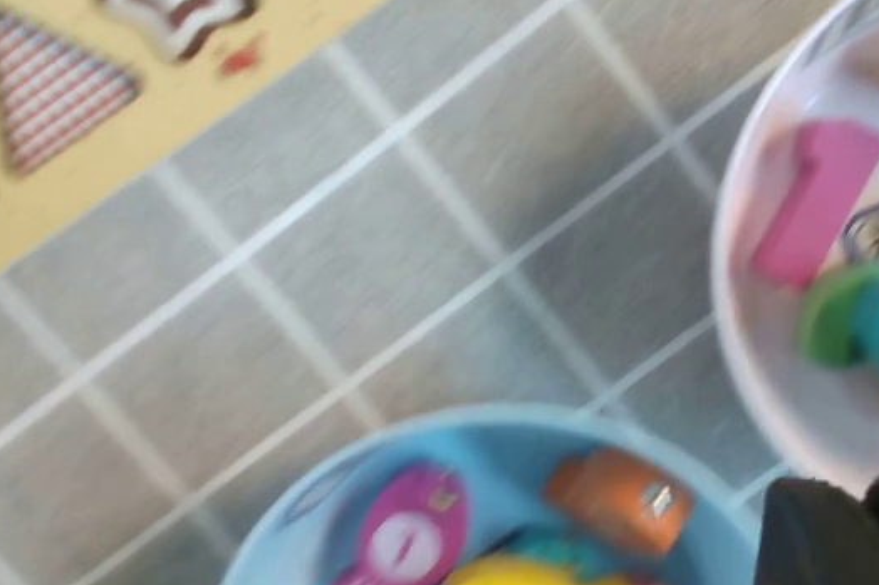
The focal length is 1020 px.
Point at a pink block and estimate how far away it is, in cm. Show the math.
Pixel: (837, 151)
Opposite edges: (771, 280), (851, 121)
Span in pixels = sqrt((851 - 771)^2 + (280 - 121)^2) = 178 px
True span ≈ 3.6 cm
Distance = focal length * true span / span in pixels = 1020 * 3.6 / 178 = 20.6 cm
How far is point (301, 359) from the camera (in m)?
0.238
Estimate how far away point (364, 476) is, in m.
0.234
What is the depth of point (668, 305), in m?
0.234
